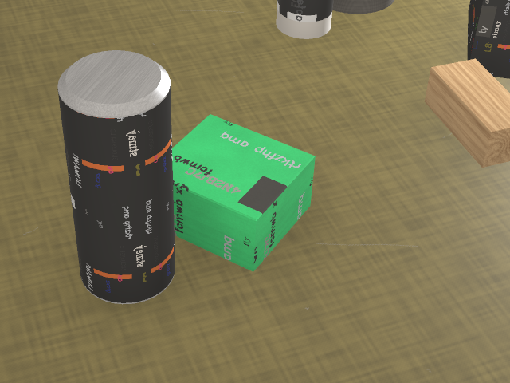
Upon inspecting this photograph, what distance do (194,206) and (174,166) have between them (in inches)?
1.11

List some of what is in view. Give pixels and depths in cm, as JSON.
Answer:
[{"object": "box", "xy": [237, 190], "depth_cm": 52.4}, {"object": "can", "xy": [120, 173], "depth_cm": 44.6}]

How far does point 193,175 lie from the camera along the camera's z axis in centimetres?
53.2

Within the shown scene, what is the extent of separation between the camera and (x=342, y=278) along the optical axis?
20.97 inches

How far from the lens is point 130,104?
0.426 meters

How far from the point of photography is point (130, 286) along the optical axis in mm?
498

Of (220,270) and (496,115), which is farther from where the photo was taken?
(496,115)

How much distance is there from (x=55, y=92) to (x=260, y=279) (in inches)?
8.97

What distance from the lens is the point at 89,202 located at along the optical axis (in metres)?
0.462

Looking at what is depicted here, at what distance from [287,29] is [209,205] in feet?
0.819

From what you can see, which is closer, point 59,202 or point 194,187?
point 194,187

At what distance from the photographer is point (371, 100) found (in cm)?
66.5

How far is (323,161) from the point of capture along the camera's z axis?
2.006ft

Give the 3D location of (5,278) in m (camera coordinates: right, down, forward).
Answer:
(-0.140, 0.048, 0.523)

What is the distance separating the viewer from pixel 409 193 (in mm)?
591

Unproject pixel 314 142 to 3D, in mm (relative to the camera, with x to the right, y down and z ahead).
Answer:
(40, -33, 627)

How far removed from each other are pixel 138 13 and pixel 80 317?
0.320 meters

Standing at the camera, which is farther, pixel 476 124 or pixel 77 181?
pixel 476 124
